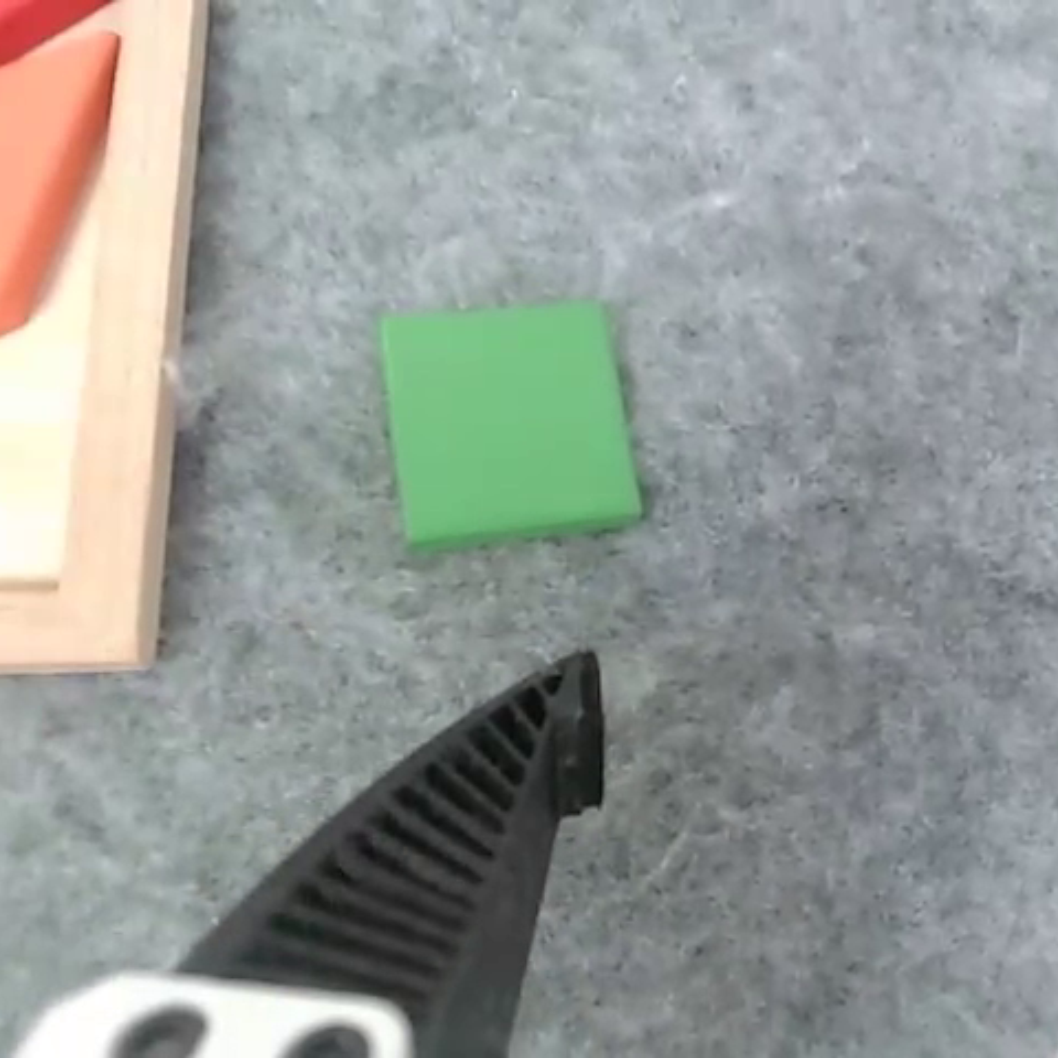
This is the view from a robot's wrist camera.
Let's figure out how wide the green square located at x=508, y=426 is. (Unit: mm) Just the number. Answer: 36
